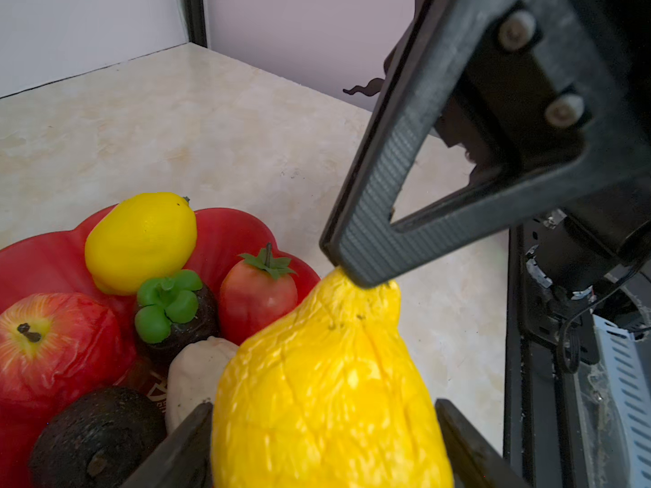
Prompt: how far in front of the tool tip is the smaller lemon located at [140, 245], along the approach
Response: About 0.132 m.

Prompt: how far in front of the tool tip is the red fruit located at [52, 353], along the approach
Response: About 0.061 m.

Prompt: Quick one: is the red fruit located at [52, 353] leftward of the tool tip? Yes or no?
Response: Yes.

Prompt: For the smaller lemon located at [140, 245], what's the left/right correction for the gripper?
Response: 0.128 m to the left.

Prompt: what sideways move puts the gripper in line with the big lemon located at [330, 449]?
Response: 0.002 m to the right.

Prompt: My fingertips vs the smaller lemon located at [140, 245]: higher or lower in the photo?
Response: Lower.

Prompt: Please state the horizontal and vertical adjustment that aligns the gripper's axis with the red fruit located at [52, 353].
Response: 0.146 m to the left; 0.034 m down.

